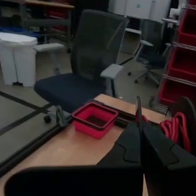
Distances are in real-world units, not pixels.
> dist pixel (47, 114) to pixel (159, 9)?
340 cm
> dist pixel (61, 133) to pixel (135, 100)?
195 cm
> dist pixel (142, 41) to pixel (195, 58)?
132 cm
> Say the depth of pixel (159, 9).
379 cm
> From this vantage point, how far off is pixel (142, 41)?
282 cm
